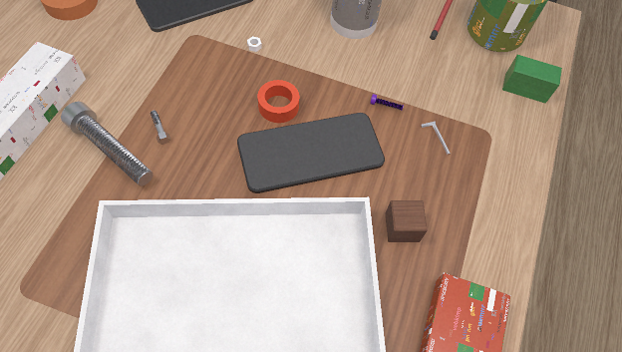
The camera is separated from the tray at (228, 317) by 45.5 centimetres.
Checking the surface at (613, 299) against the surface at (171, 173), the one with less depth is the surface at (171, 173).
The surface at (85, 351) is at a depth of 41.8 centimetres.
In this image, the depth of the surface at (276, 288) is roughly 47.1 centimetres.
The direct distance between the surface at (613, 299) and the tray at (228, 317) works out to 135.1 centimetres.
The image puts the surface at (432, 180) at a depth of 54.5 centimetres.
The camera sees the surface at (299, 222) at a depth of 50.7 centimetres.
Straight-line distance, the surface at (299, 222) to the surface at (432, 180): 15.9 centimetres.
